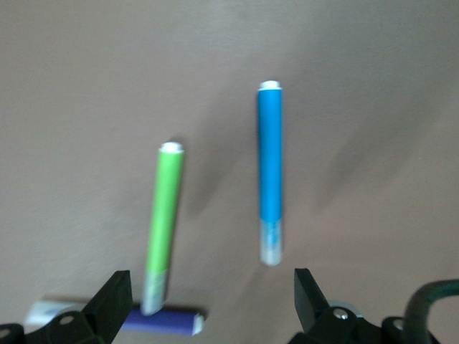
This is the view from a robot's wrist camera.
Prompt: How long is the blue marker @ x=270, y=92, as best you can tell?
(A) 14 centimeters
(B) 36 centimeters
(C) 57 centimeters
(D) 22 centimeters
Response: (A)

